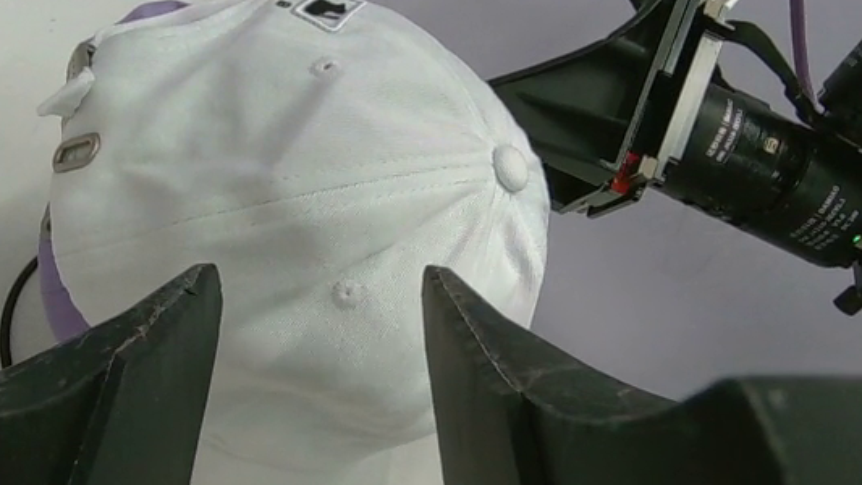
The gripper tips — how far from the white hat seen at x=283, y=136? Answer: 5.1 cm
